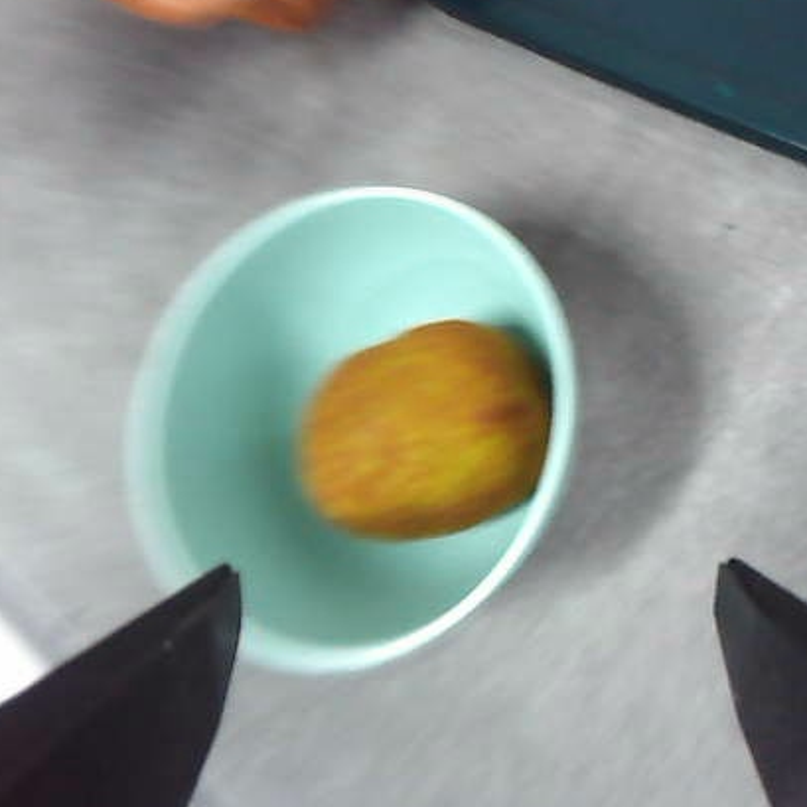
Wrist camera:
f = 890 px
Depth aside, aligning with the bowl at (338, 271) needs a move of 41 mm to the left and 8 mm up.
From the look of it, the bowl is 258 mm from the camera.
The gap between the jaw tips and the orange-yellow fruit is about 102 mm.
